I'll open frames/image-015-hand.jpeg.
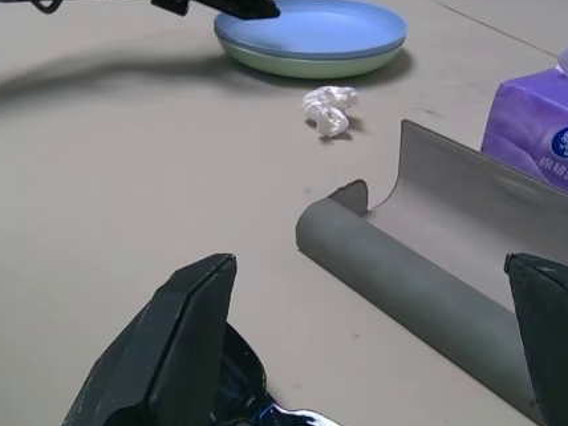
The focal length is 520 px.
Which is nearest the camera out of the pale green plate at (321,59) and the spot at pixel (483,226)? It looks like the spot at pixel (483,226) is nearer.
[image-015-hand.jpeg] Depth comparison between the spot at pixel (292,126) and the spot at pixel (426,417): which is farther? That's the spot at pixel (292,126).
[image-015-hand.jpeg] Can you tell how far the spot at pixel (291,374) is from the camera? I'd say 214 millimeters.
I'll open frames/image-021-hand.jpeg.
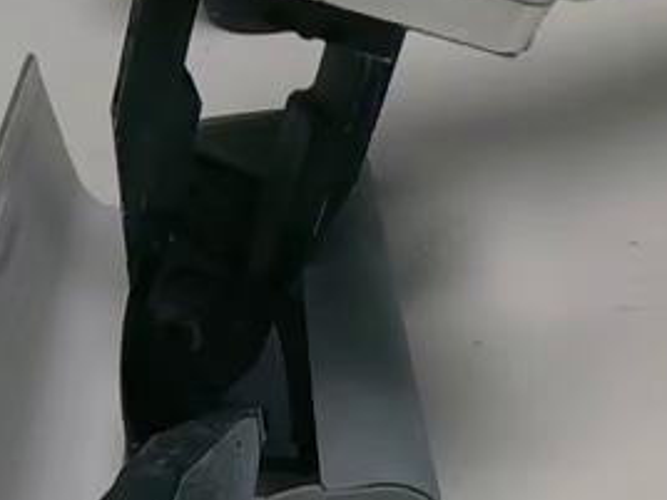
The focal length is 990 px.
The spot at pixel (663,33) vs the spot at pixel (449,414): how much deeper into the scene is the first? 144 millimeters more distance.
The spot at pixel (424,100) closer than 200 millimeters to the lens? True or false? false
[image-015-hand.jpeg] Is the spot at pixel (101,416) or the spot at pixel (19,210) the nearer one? Should be the spot at pixel (101,416).
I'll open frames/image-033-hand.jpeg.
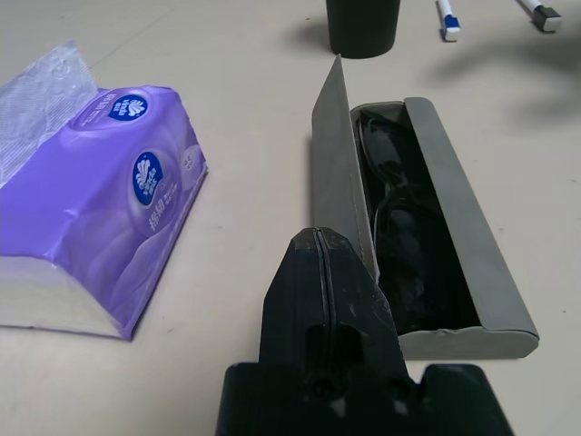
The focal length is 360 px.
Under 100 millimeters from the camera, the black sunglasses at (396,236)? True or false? false
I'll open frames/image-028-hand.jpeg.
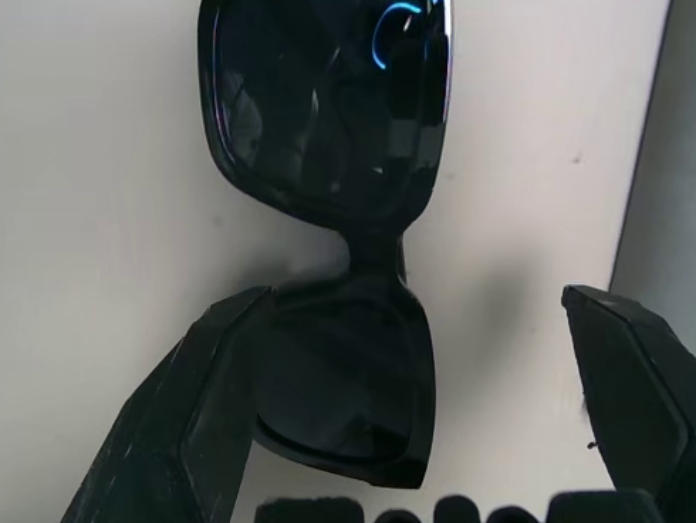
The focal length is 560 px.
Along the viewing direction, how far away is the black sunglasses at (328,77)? Looks like 118 millimeters.
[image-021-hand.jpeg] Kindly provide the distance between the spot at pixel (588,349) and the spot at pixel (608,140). It comes to 100 millimeters.
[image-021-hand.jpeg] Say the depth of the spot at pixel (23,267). The depth is 233 millimeters.
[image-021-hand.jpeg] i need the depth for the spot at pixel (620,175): Looks like 288 millimeters.
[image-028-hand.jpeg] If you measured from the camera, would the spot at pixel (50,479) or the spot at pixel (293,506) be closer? Closer: the spot at pixel (293,506)
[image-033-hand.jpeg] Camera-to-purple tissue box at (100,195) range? Close to 141 millimeters.
